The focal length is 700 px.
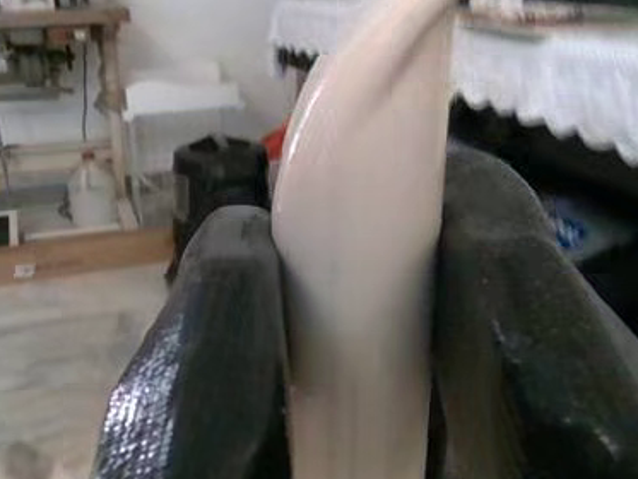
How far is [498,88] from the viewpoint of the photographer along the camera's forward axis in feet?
3.24

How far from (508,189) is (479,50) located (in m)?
0.99

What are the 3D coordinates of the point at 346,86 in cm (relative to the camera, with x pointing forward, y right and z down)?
(7.1, 0.3, -1.6)

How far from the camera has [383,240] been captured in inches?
3.03

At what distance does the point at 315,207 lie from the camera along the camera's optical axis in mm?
76

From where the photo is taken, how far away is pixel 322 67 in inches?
2.88

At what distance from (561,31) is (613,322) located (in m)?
0.94

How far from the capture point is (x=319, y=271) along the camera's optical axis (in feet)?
0.26

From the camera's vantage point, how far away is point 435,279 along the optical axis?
8.3cm

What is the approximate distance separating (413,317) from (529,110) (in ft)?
3.01

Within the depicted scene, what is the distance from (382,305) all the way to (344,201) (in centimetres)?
1.4

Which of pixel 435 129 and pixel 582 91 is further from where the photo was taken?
pixel 582 91

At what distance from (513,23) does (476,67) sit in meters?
0.08

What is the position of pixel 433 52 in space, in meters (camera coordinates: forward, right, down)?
(0.070, 0.011, -0.019)

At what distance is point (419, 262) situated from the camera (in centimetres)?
8.0

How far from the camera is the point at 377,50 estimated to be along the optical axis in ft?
0.23

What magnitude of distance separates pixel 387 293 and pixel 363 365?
0.036 feet

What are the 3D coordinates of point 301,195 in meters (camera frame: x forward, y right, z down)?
(0.077, -0.002, -0.005)

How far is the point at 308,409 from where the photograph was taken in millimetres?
92
